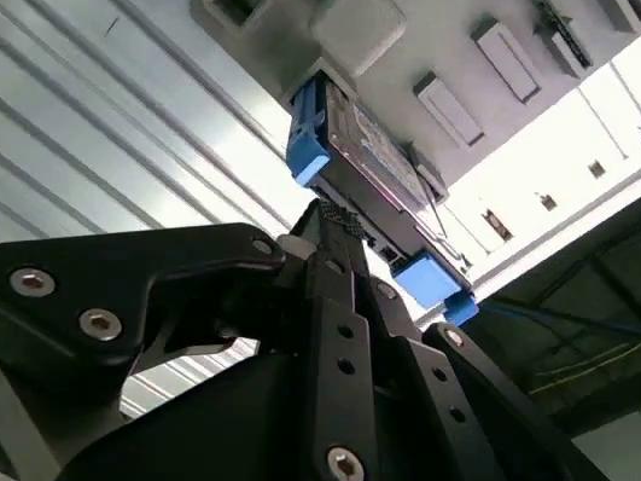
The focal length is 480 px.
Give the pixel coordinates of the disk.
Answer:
(368, 152)

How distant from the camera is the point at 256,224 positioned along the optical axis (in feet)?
1.291

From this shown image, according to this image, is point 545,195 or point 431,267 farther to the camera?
point 545,195

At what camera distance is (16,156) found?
0.361 metres

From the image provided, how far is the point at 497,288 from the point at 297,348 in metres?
0.369

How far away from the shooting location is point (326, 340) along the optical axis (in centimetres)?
8.6

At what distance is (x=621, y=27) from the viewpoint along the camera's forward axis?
304 millimetres

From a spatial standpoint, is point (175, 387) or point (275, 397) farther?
point (175, 387)

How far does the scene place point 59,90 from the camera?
0.336m

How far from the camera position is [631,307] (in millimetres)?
1410

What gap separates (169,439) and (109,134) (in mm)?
338

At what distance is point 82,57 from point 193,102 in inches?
3.16

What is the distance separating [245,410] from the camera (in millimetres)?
74

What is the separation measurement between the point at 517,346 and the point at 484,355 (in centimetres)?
152.0

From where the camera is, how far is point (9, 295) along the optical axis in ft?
0.215

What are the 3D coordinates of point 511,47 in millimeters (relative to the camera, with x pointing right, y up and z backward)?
(119, 120, -308)

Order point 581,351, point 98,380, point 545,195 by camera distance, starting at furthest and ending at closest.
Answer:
point 581,351
point 545,195
point 98,380

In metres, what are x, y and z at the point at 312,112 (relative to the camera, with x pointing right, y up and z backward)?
(-0.004, 0.062, -0.235)
